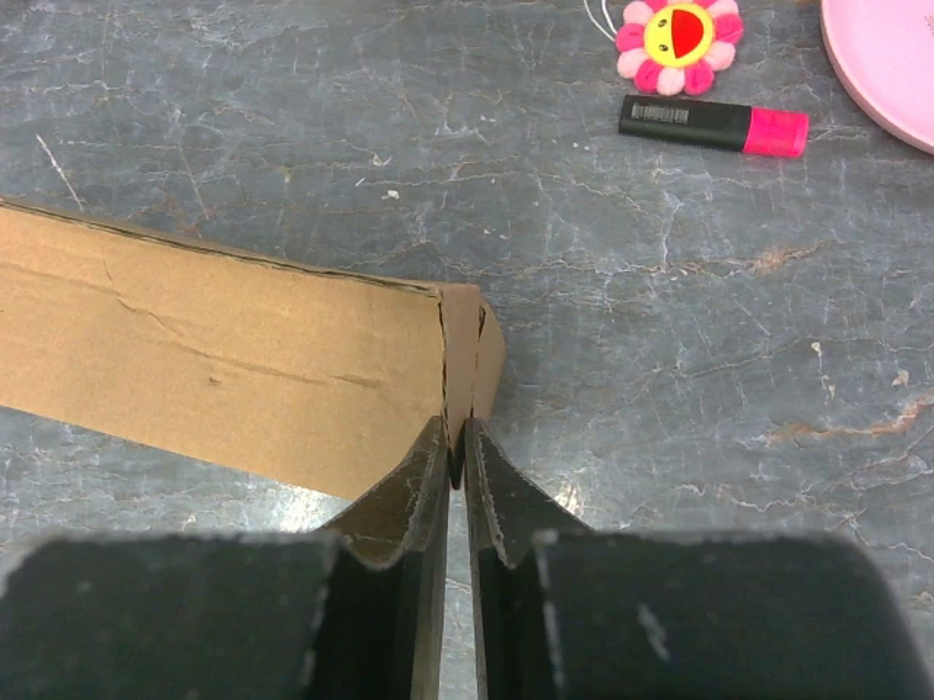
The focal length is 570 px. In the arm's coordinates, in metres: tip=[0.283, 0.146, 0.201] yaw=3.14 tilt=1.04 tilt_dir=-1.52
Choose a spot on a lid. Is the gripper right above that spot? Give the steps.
Lid: pixel (880, 43)
Spot straight below the gripper: (490, 440)
Error right in the image ≈ 0.236 m
Error up in the image ≈ 0.229 m
Image right, in the arm's axes = (cos(yaw), sin(yaw)) = (cos(3.14), sin(3.14)) = (-1.000, 0.002)
Image up, in the arm's axes = (-sin(yaw), cos(yaw)) = (-0.002, -1.000)
Move = error right × image right + error up × image up = 0.236 × (-1.000, 0.002) + 0.229 × (-0.002, -1.000) = (-0.236, -0.229) m
Target = tip + move = (0.283, 0.146) + (-0.236, -0.229) = (0.047, -0.083) m
Distance to move = √((-0.236)² + (-0.229)²) = 0.329 m
Lined up (within 0.02 m)? 0.329 ≥ 0.02, so no
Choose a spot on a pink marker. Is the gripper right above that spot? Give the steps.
Pink marker: pixel (734, 127)
Spot straight below the gripper: (490, 440)
Error right in the image ≈ 0.146 m
Error up in the image ≈ 0.177 m
Image right, in the arm's axes = (cos(yaw), sin(yaw)) = (cos(3.14), sin(3.14)) = (-1.000, 0.002)
Image up, in the arm's axes = (-sin(yaw), cos(yaw)) = (-0.002, -1.000)
Move = error right × image right + error up × image up = 0.146 × (-1.000, 0.002) + 0.177 × (-0.002, -1.000) = (-0.146, -0.177) m
Target = tip + move = (0.283, 0.146) + (-0.146, -0.177) = (0.137, -0.031) m
Distance to move = √((-0.146)² + (-0.177)²) = 0.229 m
Lined up (within 0.02 m)? 0.229 ≥ 0.02, so no
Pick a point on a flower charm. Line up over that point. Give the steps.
Flower charm: pixel (673, 43)
Spot straight below the gripper: (490, 440)
Error right in the image ≈ 0.114 m
Error up in the image ≈ 0.232 m
Image right, in the arm's axes = (cos(yaw), sin(yaw)) = (cos(3.14), sin(3.14)) = (-1.000, 0.002)
Image up, in the arm's axes = (-sin(yaw), cos(yaw)) = (-0.002, -1.000)
Move = error right × image right + error up × image up = 0.114 × (-1.000, 0.002) + 0.232 × (-0.002, -1.000) = (-0.114, -0.232) m
Target = tip + move = (0.283, 0.146) + (-0.114, -0.232) = (0.169, -0.086) m
Distance to move = √((-0.114)² + (-0.232)²) = 0.258 m
Lined up to begin with (within 0.02 m)? 0.258 ≥ 0.02, so no
